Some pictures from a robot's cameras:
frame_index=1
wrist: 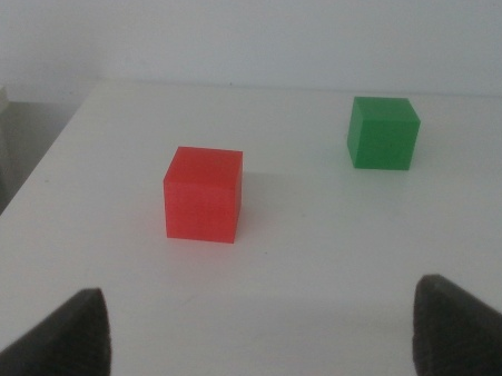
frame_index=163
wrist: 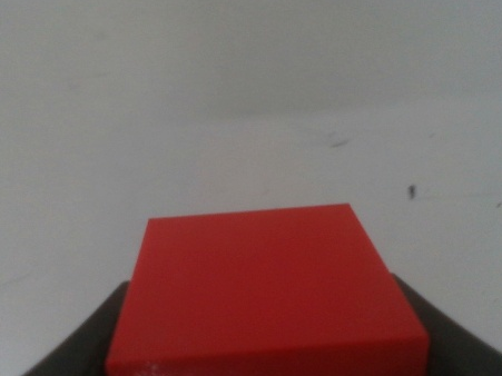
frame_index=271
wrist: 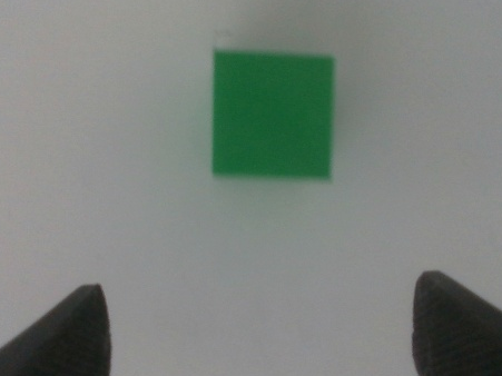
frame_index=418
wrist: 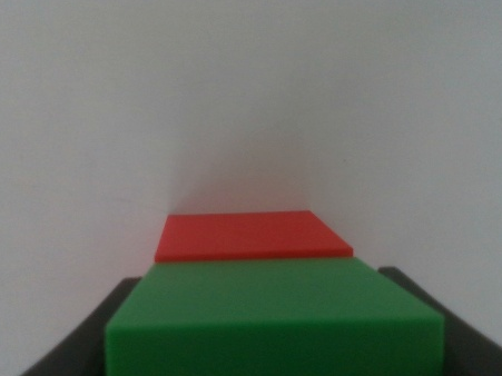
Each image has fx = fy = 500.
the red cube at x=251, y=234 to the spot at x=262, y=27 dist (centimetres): 6.8
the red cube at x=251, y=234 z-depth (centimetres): 15.6
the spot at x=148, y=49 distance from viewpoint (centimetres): 16.7
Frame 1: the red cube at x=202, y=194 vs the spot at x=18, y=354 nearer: spot at x=18, y=354
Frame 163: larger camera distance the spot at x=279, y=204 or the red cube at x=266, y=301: spot at x=279, y=204
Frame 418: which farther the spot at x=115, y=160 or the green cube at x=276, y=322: spot at x=115, y=160
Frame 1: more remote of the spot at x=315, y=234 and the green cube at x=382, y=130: green cube at x=382, y=130
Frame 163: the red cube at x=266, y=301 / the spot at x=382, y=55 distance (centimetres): 12.4
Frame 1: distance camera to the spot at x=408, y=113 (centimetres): 46.2
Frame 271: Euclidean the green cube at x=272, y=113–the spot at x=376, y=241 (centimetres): 10.2
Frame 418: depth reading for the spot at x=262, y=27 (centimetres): 16.7
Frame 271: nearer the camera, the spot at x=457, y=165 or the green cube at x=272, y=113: green cube at x=272, y=113
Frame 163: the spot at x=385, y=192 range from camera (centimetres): 19.6
